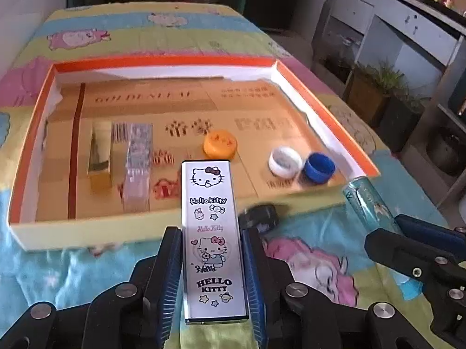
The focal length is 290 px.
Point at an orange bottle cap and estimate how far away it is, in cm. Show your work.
Position in the image: (220, 143)
Opposite edges: (203, 143), (237, 145)
Apparent size = √((237 − 203)² + (145 − 143)²) = 34 px
Actual size ≈ 3.0 cm
Distance = focal length × actual size / apparent size = 290 × 3.0 / 34 = 25.6 cm
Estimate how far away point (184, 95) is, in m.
0.326
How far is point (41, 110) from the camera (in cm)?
23.7
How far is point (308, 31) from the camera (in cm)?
224.9
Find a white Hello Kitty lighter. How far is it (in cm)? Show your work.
Position in the image: (213, 256)
Opposite edges: (184, 242), (238, 239)
Apparent size = √((238 − 184)² + (242 − 239)²) = 54 px
Actual size ≈ 2.3 cm
Distance = focal length × actual size / apparent size = 290 × 2.3 / 54 = 12.4 cm
